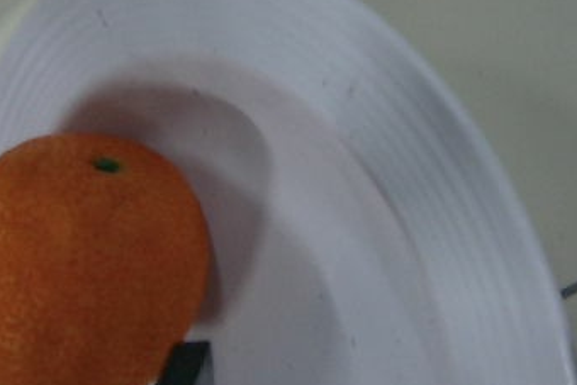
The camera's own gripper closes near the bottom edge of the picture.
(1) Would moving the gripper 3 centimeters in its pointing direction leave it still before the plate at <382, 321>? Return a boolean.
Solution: True
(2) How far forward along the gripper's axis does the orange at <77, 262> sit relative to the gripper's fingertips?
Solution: Around 3.6 centimeters
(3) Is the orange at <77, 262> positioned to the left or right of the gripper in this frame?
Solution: Left
